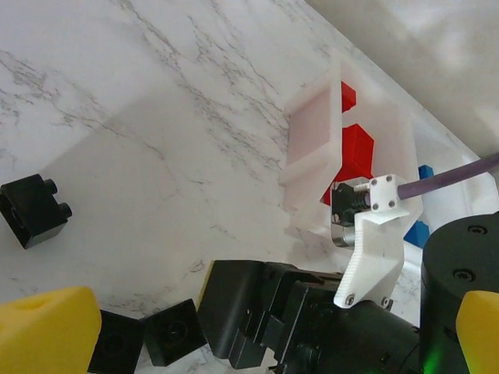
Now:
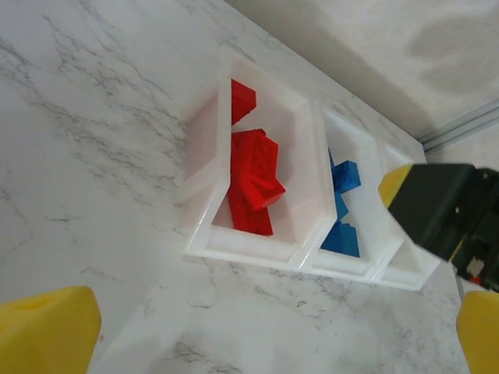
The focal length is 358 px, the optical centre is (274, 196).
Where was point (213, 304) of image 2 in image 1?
hidden
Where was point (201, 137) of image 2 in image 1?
[308, 126]
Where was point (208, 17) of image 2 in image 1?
[306, 26]
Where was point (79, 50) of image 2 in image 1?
[211, 45]
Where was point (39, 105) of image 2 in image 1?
[184, 86]
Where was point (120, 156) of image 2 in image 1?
[240, 136]
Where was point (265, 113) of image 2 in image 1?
[360, 112]
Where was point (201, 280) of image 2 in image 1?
[298, 252]
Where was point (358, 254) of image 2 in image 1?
hidden
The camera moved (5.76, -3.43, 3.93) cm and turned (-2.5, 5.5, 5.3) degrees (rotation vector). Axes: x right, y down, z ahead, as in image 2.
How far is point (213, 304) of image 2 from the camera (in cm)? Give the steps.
Match in image 1: hidden, so can't triangulate
Depth ≈ 30.9 cm
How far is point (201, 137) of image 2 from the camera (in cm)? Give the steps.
Match in image 1: (308, 126)
Lens distortion: small
With the camera's turn undone = (308, 126) rotated by (2.5, -5.5, -5.3) degrees = (266, 109)
Disparity in x = 266 − 201 = 65 px
Pixels from centre = 266 − 274 = -8 px
Depth = (focal length × move right − pixels from centre × move ahead) / disparity = (358 × 5.76 − (-8) × 3.93) / 65 = (2062.08 − (-31.44)) / 65 = 2093.52 / 65 = 32.2 cm
